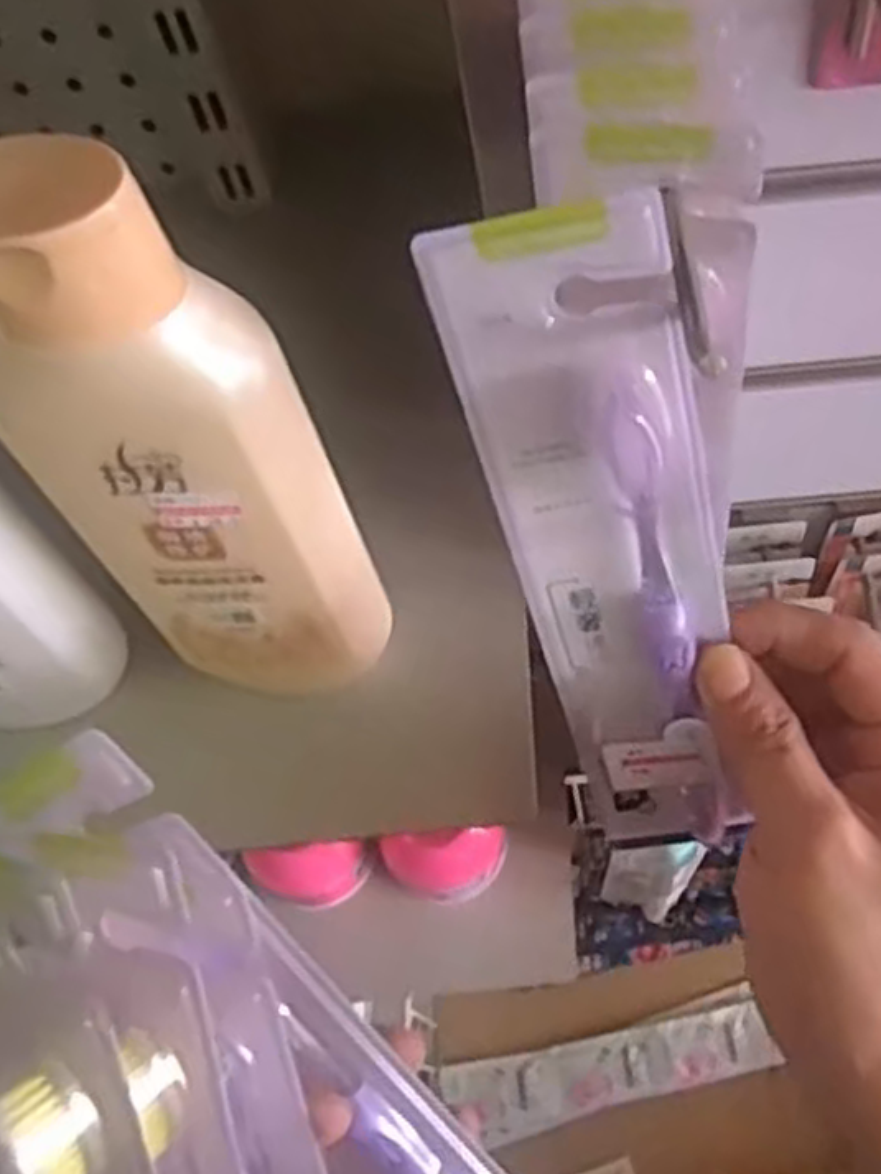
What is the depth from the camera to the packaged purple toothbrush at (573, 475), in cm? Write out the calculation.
Edges: (502, 216), (712, 837)
Physical span across the line of sight ≈ 17.5 cm
Span in pixels = √((712 − 502)² + (837 − 216)²) = 656 px
Focal length ≈ 1110 px
Distance from the camera = focal length × physical span ÷ span in pixels = 1110 × 17.5 ÷ 656 = 29.6 cm
